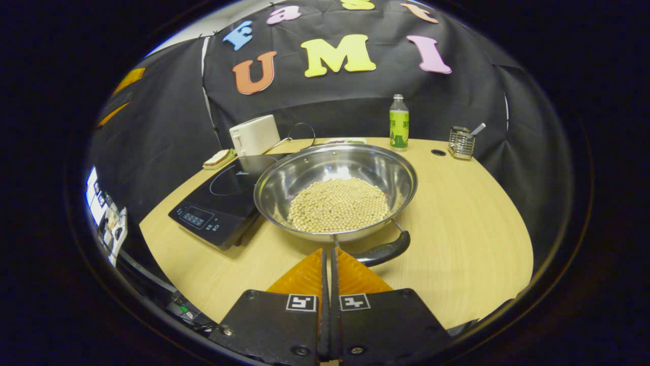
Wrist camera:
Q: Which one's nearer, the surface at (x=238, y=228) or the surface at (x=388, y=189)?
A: The surface at (x=238, y=228)
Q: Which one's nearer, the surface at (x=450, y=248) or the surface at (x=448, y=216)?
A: The surface at (x=450, y=248)
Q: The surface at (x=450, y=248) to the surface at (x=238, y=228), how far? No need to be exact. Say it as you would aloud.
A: Thirty-three centimetres
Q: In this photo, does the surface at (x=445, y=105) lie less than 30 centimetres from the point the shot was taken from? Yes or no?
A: No
